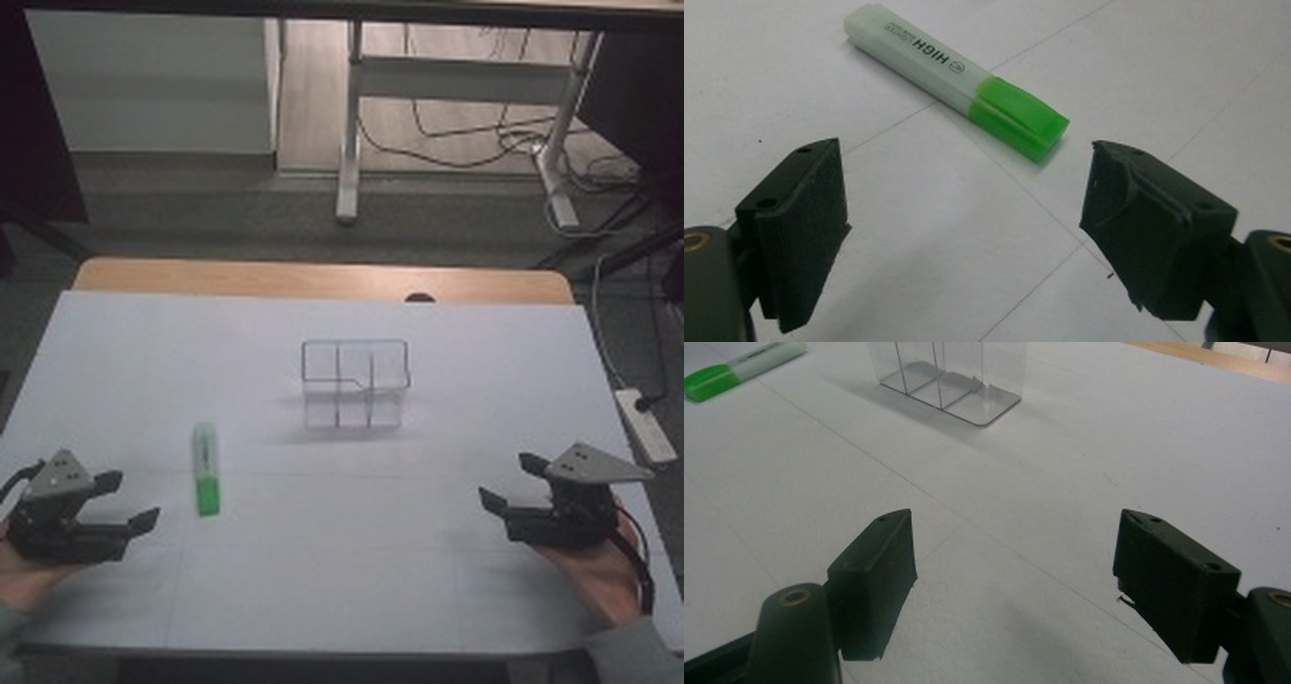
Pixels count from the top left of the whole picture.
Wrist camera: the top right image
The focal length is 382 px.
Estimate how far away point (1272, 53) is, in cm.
22.4
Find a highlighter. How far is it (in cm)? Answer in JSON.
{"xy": [954, 77], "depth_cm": 17.2}
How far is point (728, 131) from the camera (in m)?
0.16
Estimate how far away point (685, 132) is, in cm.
16.1
